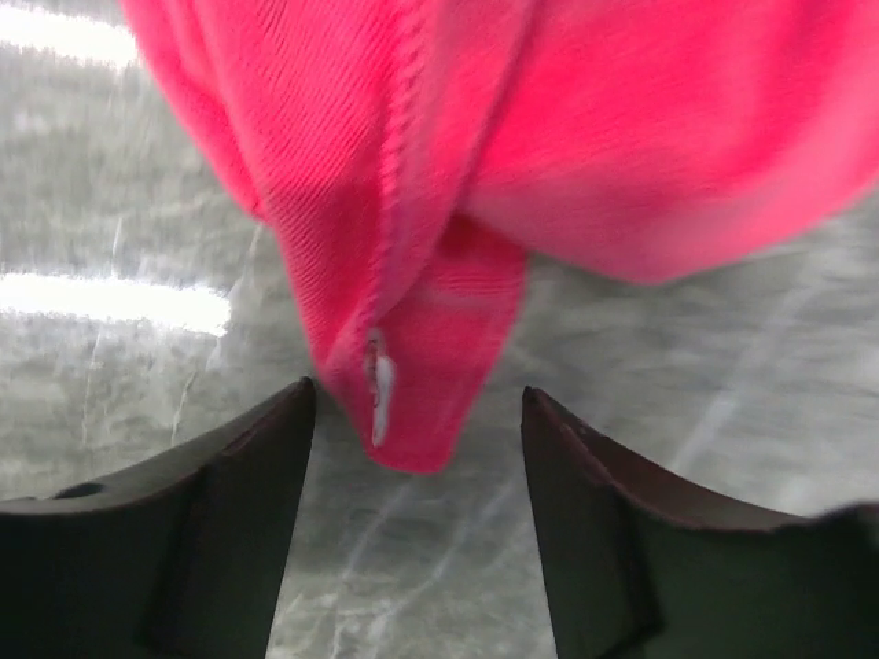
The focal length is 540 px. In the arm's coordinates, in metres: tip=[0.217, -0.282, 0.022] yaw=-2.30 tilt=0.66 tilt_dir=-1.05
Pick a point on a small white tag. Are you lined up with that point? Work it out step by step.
Small white tag: at (379, 367)
Spot straight below the gripper: (416, 396)
Offset right in the picture ≈ -0.011 m
Offset up in the picture ≈ 0.012 m
Picture right, in the arm's axes = (cos(yaw), sin(yaw)) = (cos(-2.30), sin(-2.30)) = (-0.666, -0.746)
Picture up, in the arm's axes = (-sin(yaw), cos(yaw)) = (0.746, -0.666)
Move = offset right × picture right + offset up × picture up = -0.011 × (-0.666, -0.746) + 0.012 × (0.746, -0.666) = (0.016, 0.000) m
Target = tip + move = (0.217, -0.282) + (0.016, 0.000) = (0.233, -0.282) m
Distance to move = √(0.016² + 0.000²) = 0.016 m
Lined up (within 0.02 m)? 0.016 < 0.02, so yes
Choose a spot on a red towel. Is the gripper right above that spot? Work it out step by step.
Red towel: at (416, 143)
Spot straight below the gripper: (416, 396)
Offset right in the picture ≈ -0.006 m
Offset up in the picture ≈ 0.063 m
Picture right, in the arm's axes = (cos(yaw), sin(yaw)) = (cos(-2.30), sin(-2.30)) = (-0.666, -0.746)
Picture up, in the arm's axes = (-sin(yaw), cos(yaw)) = (0.746, -0.666)
Move = offset right × picture right + offset up × picture up = -0.006 × (-0.666, -0.746) + 0.063 × (0.746, -0.666) = (0.051, -0.037) m
Target = tip + move = (0.217, -0.282) + (0.051, -0.037) = (0.268, -0.319) m
Distance to move = √(0.051² + (-0.037)²) = 0.063 m
Lined up (within 0.02 m)? 0.063 ≥ 0.02, so no
